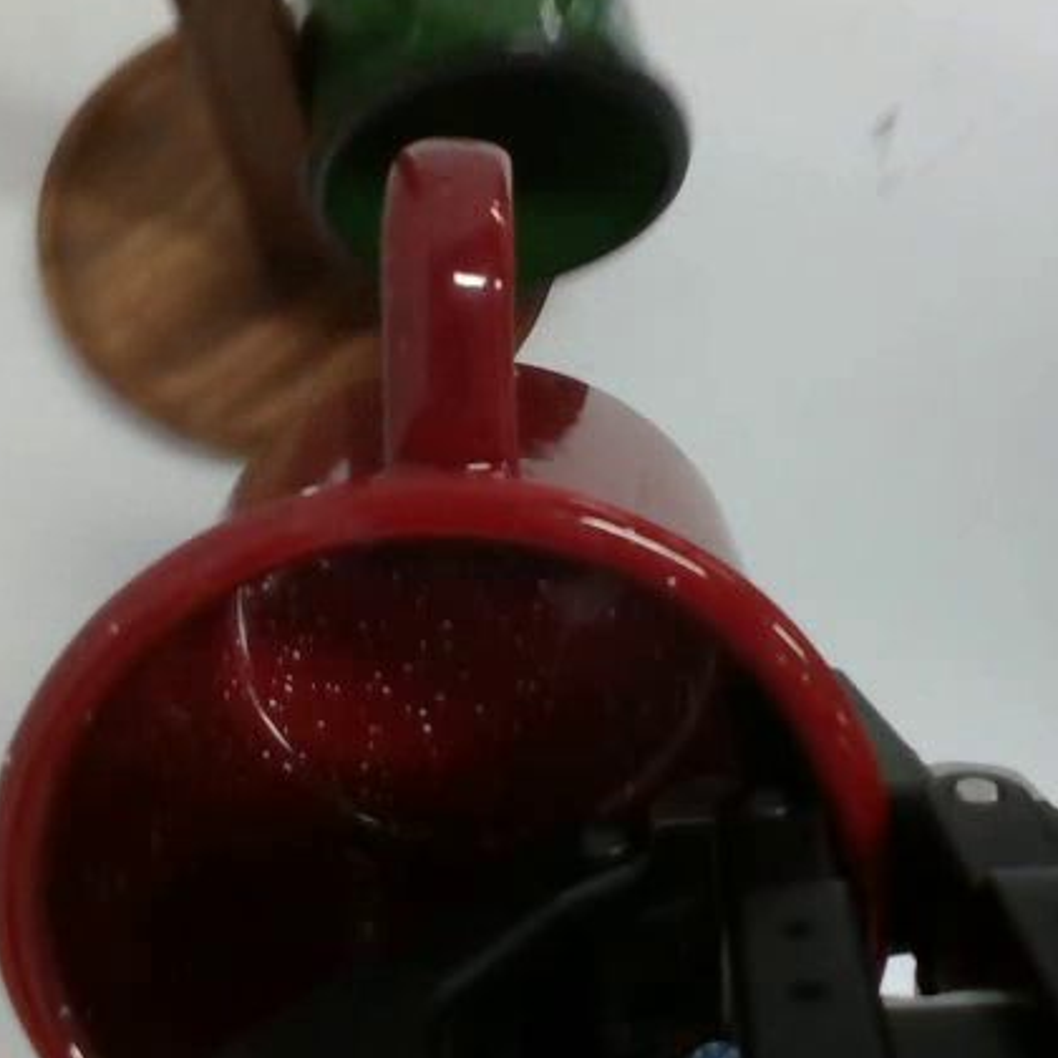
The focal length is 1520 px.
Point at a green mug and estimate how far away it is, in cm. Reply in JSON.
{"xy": [482, 102], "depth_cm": 35.2}
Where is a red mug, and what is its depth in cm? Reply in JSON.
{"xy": [429, 734], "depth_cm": 22.4}
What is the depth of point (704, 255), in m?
0.462
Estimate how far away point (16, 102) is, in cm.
45.1
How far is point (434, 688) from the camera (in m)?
0.222
